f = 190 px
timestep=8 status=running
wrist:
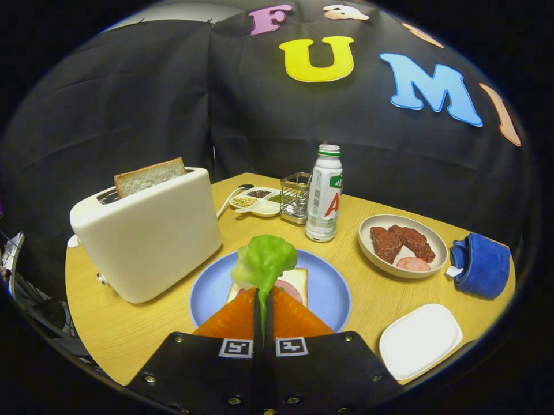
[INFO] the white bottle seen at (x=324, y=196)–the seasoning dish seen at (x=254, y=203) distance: 212 mm
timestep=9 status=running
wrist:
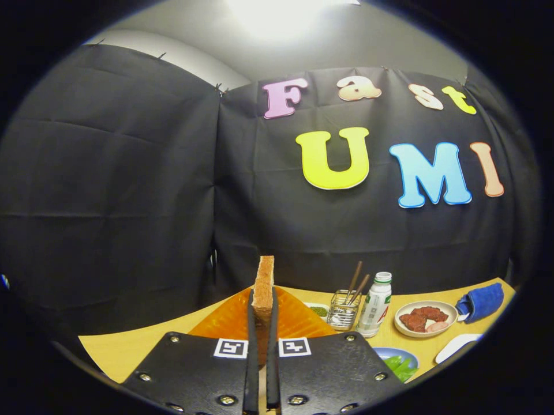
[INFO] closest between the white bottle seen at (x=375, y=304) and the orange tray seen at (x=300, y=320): the orange tray
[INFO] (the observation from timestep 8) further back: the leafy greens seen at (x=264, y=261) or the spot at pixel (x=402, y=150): the spot at pixel (x=402, y=150)
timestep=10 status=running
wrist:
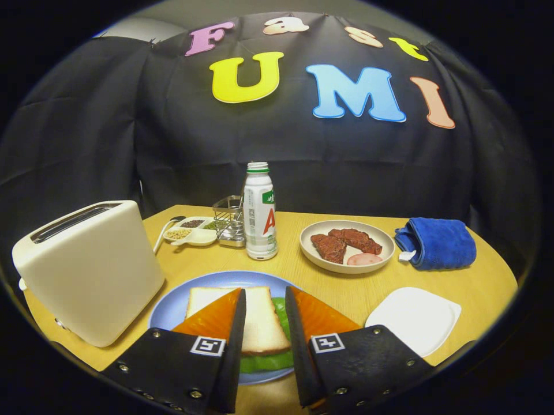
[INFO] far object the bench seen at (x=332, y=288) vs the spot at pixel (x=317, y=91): the spot at pixel (x=317, y=91)
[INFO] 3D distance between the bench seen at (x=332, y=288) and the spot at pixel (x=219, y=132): 670 mm
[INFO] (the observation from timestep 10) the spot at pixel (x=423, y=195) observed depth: 560 mm
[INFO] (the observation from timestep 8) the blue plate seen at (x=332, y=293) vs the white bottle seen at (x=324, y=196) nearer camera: the blue plate
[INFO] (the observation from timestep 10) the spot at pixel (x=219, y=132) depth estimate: 633 mm
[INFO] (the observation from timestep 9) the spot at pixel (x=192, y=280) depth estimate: 813 mm
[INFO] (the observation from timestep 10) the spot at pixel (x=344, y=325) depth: 80 mm
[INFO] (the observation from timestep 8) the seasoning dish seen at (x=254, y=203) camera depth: 477 mm
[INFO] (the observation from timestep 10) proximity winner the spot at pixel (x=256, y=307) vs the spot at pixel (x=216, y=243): the spot at pixel (x=256, y=307)
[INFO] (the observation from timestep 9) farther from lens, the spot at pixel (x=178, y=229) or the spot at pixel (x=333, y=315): the spot at pixel (x=178, y=229)
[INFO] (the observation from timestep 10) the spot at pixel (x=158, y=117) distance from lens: 646 mm
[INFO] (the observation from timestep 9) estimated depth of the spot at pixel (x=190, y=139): 856 mm
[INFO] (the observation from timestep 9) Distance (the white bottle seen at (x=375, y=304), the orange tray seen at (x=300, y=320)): 338 mm
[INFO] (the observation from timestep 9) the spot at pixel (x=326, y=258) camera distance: 693 mm
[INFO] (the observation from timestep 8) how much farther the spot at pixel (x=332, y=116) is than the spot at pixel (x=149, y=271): 359 mm
